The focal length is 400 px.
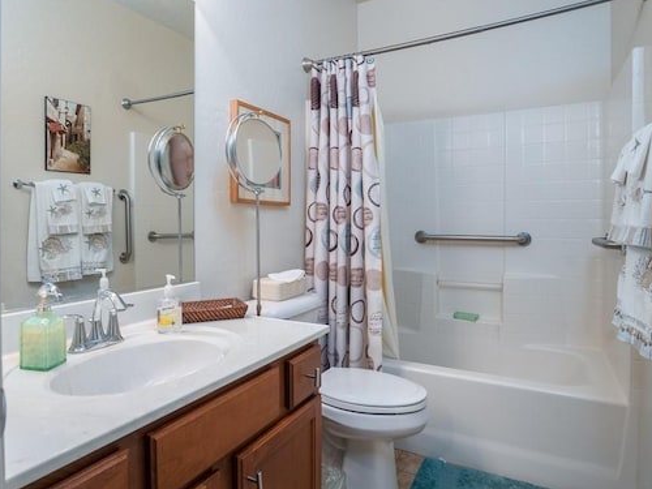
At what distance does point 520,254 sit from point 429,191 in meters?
0.68

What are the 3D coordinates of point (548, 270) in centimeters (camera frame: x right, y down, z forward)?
(129, 15, 245)

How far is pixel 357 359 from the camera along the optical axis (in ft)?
6.29

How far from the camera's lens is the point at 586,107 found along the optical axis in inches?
93.3

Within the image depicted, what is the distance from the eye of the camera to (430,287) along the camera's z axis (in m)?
2.71

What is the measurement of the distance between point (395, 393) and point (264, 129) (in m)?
1.17

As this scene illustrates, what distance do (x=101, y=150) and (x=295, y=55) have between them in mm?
1268

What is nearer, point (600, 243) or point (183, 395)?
point (183, 395)

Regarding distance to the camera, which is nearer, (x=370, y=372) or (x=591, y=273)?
(x=370, y=372)

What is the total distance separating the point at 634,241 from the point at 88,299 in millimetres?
1584

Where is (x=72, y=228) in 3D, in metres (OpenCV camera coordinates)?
(-0.68, -0.04, 1.04)

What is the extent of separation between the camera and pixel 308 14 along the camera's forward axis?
2.18m

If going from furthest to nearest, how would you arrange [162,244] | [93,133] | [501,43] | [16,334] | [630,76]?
1. [501,43]
2. [630,76]
3. [162,244]
4. [93,133]
5. [16,334]

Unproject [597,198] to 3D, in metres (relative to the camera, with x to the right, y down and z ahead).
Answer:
(1.51, -0.25, 2.36)

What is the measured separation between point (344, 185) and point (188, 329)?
1071mm

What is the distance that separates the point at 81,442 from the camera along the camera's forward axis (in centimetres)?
54

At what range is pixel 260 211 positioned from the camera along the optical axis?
1774 mm

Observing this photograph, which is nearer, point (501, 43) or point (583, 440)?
point (583, 440)

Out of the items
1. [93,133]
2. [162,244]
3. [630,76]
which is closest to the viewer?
[93,133]

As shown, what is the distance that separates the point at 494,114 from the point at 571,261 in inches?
38.7

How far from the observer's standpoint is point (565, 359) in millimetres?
2286

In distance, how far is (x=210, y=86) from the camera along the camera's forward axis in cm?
149

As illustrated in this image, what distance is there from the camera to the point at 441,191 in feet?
8.92
